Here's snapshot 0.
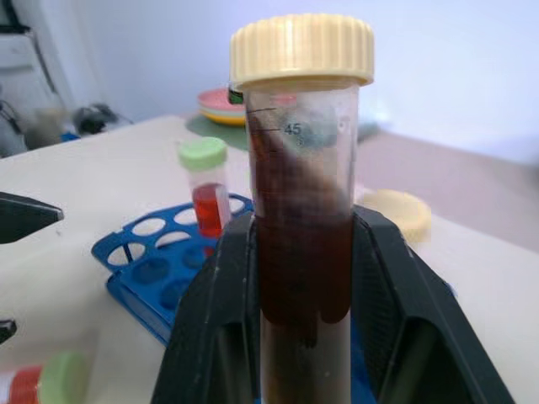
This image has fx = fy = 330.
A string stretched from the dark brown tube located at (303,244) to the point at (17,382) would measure 20.1 cm.
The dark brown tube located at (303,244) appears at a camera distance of 7.7 cm.
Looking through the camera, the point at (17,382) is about 18.2 cm away.
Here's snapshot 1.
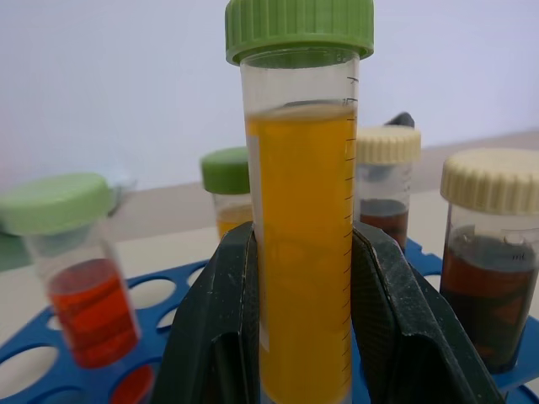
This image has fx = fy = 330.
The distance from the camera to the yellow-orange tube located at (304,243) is 7.5 cm.
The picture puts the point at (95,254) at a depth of 12.7 cm.
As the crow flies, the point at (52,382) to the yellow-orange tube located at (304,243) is 12.5 cm.
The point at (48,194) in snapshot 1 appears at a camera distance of 11.2 cm.
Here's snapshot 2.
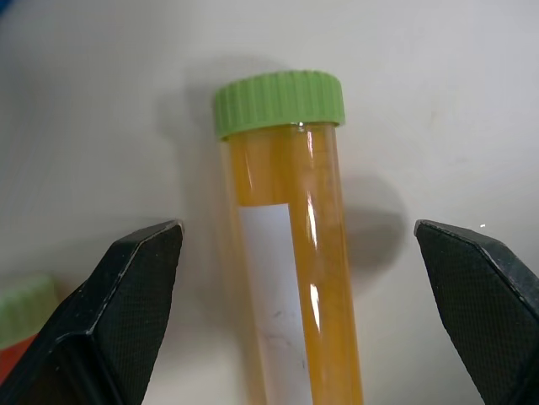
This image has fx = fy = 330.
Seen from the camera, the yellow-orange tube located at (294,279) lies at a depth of 8.2 cm.
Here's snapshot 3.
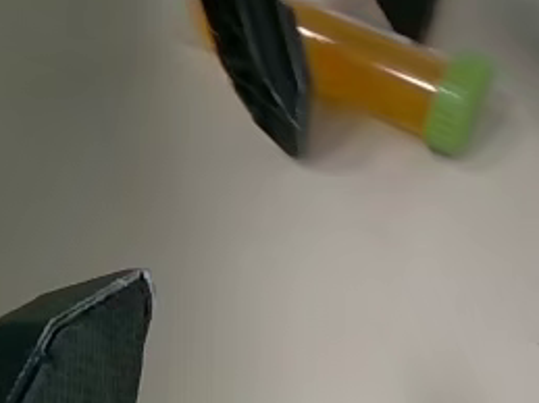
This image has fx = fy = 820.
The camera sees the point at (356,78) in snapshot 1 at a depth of 7.4 cm.
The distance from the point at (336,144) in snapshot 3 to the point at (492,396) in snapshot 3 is 10.0 cm.
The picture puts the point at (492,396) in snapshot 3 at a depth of 21.0 cm.
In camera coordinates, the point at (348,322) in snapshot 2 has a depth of 8.8 cm.
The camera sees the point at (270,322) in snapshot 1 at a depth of 8.5 cm.
